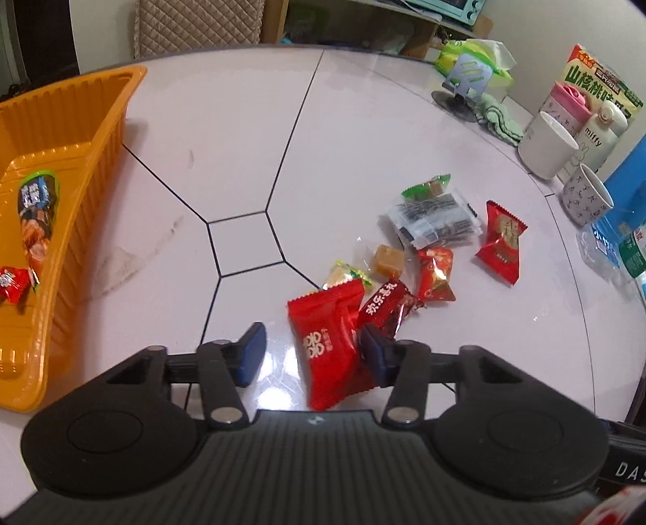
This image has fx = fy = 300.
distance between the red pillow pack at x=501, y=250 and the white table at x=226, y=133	274 mm
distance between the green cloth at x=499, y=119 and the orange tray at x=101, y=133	515 mm
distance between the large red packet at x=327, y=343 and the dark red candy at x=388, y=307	55 mm
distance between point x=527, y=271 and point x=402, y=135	209 mm
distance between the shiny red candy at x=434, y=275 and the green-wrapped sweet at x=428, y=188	84 mm
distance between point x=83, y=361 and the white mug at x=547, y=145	568 mm
